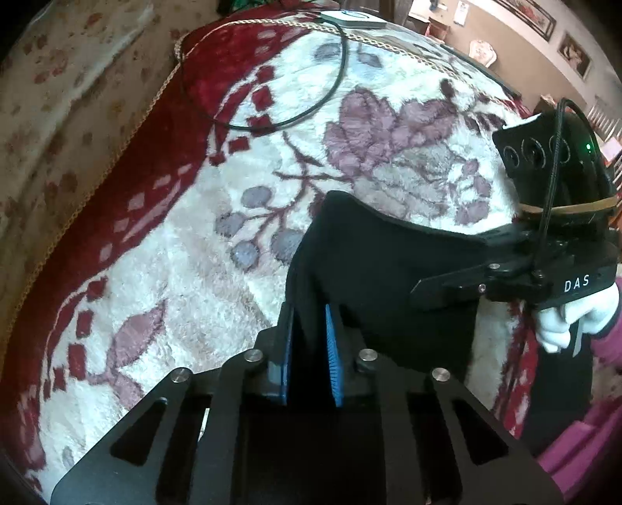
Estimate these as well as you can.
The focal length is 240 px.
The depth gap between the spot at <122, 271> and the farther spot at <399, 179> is 2 inches.
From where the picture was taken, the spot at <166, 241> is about 6 inches away.
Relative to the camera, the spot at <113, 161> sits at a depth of 7 inches.
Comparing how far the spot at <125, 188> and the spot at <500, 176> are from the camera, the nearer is the spot at <500, 176>.
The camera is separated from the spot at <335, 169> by 8 inches.
